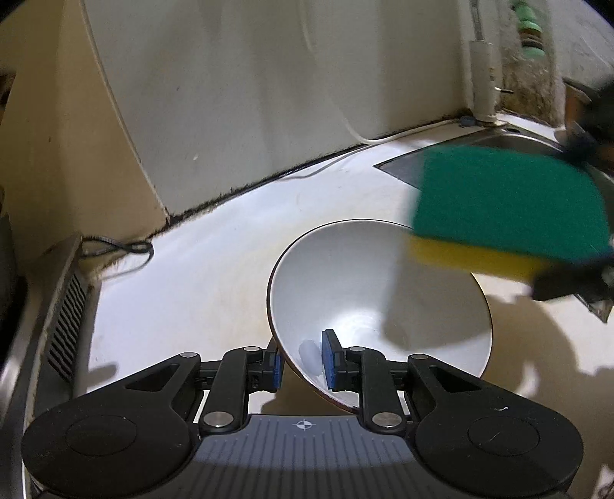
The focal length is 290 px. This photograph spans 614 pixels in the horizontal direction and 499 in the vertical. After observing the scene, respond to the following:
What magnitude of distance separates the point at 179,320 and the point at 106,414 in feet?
0.68

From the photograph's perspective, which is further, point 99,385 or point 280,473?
point 99,385

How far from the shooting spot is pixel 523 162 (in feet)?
0.32

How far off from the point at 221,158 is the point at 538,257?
37.6 cm

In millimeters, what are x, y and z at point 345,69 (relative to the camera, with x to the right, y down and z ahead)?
(64, -297, 353)

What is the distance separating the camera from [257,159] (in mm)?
389

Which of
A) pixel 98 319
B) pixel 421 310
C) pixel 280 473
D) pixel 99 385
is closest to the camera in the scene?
pixel 280 473

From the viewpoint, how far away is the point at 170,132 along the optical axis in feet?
1.02

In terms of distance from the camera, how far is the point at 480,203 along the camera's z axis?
101 millimetres

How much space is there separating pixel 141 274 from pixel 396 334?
0.30 metres

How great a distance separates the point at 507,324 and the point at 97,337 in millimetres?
389

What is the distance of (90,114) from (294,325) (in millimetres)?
349

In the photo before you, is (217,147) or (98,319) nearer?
(98,319)

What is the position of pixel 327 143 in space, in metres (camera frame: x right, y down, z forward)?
(0.038, -0.195, 0.420)

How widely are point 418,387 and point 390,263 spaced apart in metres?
0.10

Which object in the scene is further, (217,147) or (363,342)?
(217,147)

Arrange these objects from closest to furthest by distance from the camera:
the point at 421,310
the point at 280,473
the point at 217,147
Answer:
the point at 280,473 → the point at 421,310 → the point at 217,147

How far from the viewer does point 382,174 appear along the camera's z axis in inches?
14.39

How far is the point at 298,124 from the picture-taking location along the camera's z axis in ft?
1.25

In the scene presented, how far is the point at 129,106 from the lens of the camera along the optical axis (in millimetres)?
264

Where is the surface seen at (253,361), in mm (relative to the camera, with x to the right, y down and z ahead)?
(-19, 35, 104)

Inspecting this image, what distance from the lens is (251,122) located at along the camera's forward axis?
352 millimetres

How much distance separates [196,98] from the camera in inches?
11.82
